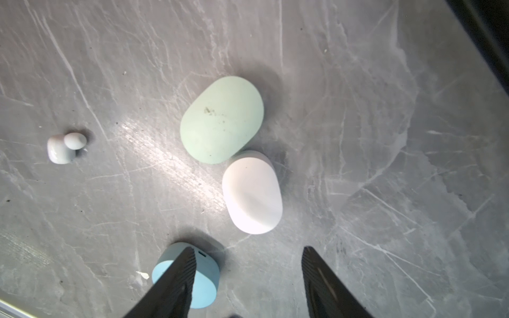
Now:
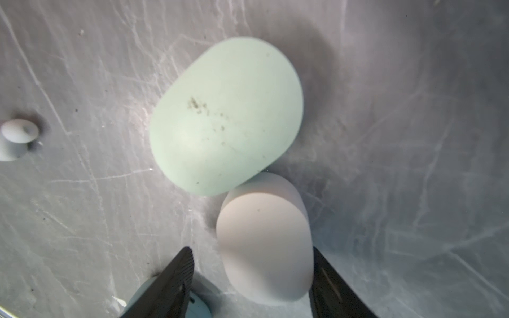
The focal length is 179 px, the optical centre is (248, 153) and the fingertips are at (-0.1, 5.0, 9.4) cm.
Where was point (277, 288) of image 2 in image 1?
[262, 219]
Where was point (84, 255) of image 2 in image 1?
[114, 238]
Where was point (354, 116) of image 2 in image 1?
[295, 112]
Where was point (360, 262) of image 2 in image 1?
[314, 205]
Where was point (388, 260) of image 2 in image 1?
[330, 200]
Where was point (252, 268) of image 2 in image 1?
[246, 205]
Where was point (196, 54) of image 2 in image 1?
[203, 83]
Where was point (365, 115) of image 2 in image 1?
[301, 111]
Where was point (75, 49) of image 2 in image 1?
[119, 83]
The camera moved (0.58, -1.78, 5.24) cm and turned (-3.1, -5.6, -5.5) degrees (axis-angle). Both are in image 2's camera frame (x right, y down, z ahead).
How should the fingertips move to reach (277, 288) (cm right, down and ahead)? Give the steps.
In image 1: (262, 219)
Lens distortion: small
Without the rotation = (262, 219) rotated by (3.1, 5.6, 5.5) degrees = (273, 211)
Parallax in y = 211 - 288 = -77 px
Pixels from centre = 211 - 153 = 58 px
Depth = (focal length × move down - pixels from centre × move ahead) / parallax = (179 × (-1.78) - 58 × 5.24) / (-77) = (-318.62 - 303.92) / (-77) = -622.54 / (-77) = 8.1 cm
Right of the camera ≈ 1.3 cm
Down from the camera ≈ 5.7 cm
Offset = (right, down, depth) - fingertips = (1.3, 5.7, 8.1) - (-0.1, 5.0, 9.4) = (1.4, 0.7, -1.3) cm
Is that point where the fingertips would close? yes
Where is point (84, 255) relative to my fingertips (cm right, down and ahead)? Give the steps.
In image 1: (114, 238)
Lens distortion: small
Without the rotation = (114, 238) rotated by (3.1, 5.6, 5.5) degrees = (136, 210)
Parallax in x = 136 - 84 = 52 px
Pixels from centre = 136 - 248 = -112 px
Depth = (focal length × move right - pixels from centre × move ahead) / parallax = (179 × 0.58 - (-112) × 5.24) / 52 = (103.82 - (-586.88)) / 52 = 690.7 / 52 = 13.3 cm
Right of the camera ≈ -12.3 cm
Down from the camera ≈ 7.1 cm
Offset = (right, down, depth) - fingertips = (-12.3, 7.1, 13.3) - (-0.1, 5.0, 9.4) = (-12.2, 2.1, 3.9) cm
Is that point where the fingertips would close? no
